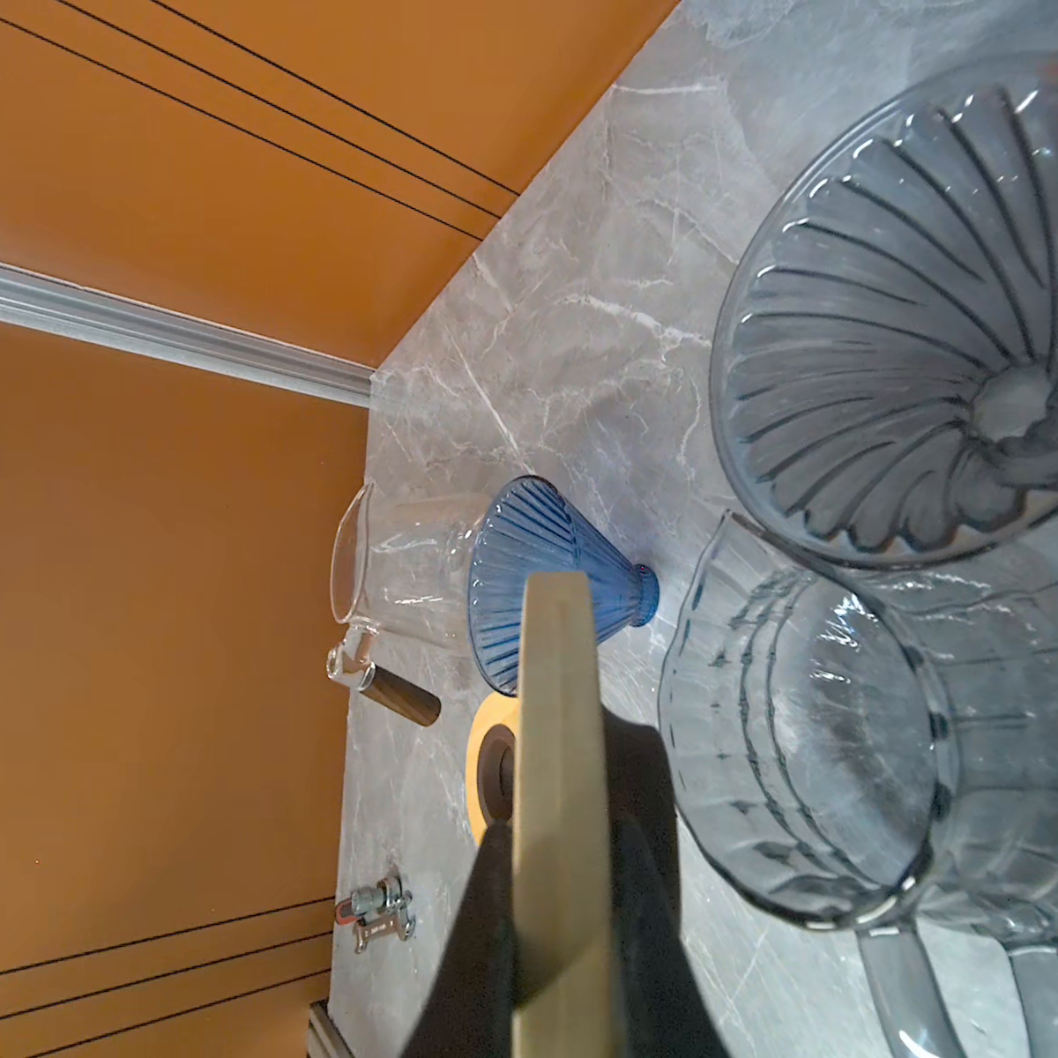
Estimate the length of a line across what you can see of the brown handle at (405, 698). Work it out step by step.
Physical size ≈ 5.9 cm
Opposite edges: (368, 679), (439, 715)
Size in the image = √((439 − 368)² + (715 − 679)²) = 80 px
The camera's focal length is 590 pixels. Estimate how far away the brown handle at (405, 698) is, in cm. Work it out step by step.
Depth = focal length × physical size ÷ size in the image = 590 × 5.9 ÷ 80 = 43.5 cm
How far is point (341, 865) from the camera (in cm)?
65.9
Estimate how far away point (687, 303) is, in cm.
32.2
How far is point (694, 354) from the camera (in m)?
0.313
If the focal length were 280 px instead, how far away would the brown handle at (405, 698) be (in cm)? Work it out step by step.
Depth = focal length × physical size ÷ size in the image = 280 × 5.9 ÷ 80 = 20.6 cm
